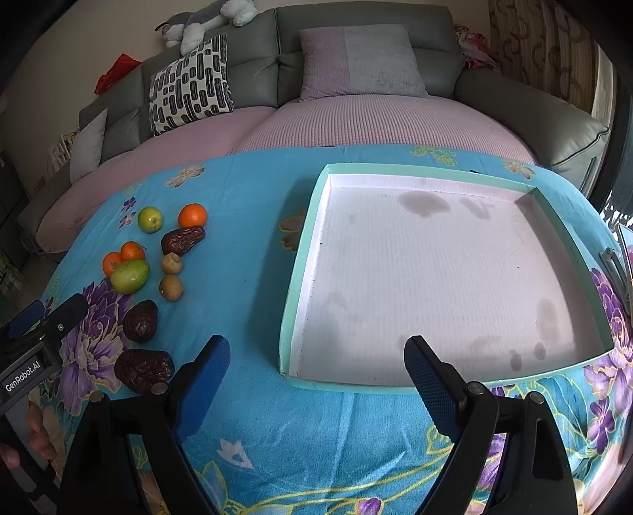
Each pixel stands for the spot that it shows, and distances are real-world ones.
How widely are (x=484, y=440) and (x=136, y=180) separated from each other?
0.736 meters

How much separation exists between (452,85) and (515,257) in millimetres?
881

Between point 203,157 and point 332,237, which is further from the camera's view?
point 203,157

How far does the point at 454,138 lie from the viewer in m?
0.365

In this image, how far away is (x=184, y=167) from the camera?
1.320 ft

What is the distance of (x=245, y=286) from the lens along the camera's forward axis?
20.5cm

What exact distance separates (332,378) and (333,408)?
2.0 cm

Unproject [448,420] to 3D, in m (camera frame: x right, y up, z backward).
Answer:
(0.046, -0.051, -0.063)

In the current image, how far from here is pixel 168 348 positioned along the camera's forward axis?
0.173 metres

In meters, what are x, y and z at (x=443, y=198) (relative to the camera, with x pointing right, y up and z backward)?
(0.149, 0.085, -0.243)

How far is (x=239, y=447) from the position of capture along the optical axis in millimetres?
123

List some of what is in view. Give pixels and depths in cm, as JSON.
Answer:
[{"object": "teal tray", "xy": [305, 254], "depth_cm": 17.9}]

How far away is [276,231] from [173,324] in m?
0.138

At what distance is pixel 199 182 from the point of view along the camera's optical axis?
0.349 meters

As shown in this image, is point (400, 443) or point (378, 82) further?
point (378, 82)

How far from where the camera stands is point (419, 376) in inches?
3.56

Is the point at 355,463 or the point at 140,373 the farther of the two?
the point at 140,373

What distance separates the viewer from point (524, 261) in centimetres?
17.5
